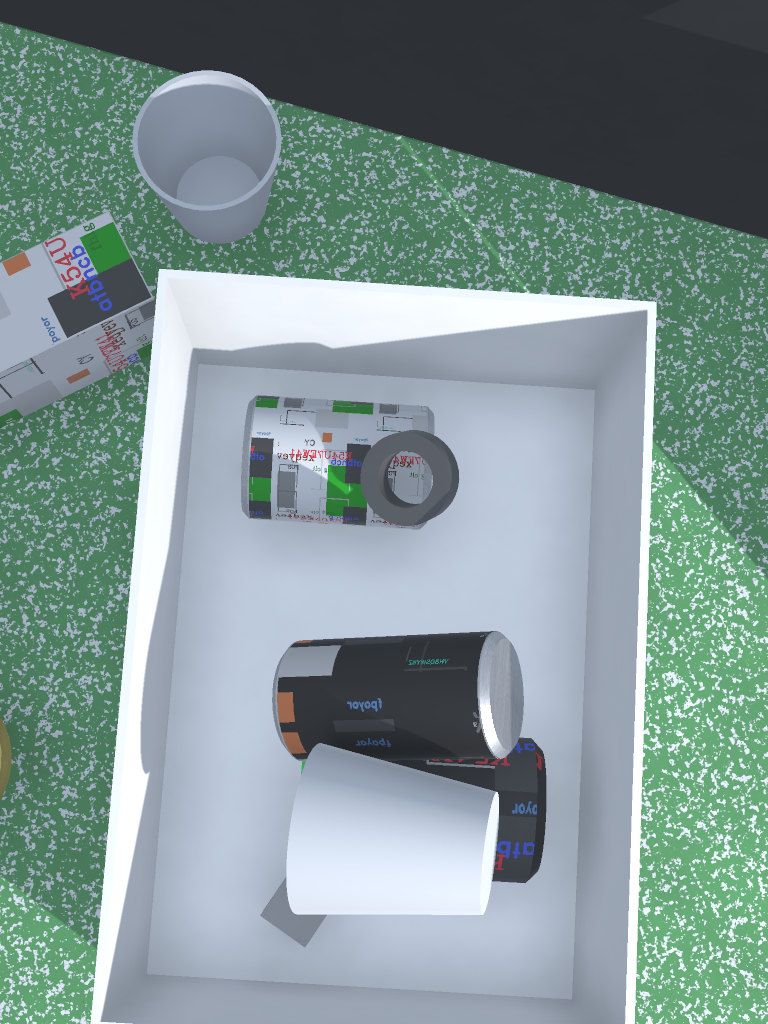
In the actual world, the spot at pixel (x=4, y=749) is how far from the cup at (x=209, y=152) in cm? 39.5 centimeters.
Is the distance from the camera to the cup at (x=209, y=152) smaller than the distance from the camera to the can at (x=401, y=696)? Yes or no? No.
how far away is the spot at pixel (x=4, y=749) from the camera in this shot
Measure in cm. 87.5 centimeters.
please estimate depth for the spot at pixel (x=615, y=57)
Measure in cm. 128.2 centimeters.
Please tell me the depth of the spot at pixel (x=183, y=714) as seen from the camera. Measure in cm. 90.0 centimeters.
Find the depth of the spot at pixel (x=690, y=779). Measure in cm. 90.4 centimeters.
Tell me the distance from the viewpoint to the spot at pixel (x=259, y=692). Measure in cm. 90.3 centimeters.
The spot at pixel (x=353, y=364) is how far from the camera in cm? 91.6 centimeters.
